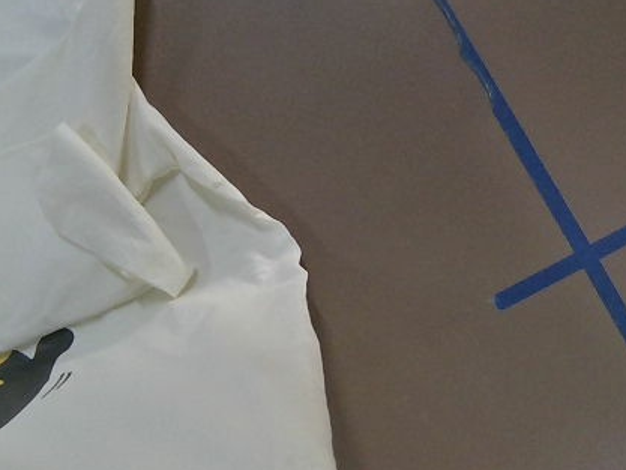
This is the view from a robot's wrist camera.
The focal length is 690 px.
measured depth of the spot at (213, 256) (centimeters): 43.5
the spot at (490, 256) distance from lens (centimeters): 41.5
point-to-point distance the spot at (458, 62)–the spot at (90, 101) (centimeters): 23.9
range to the spot at (458, 62) (centimeters): 42.7
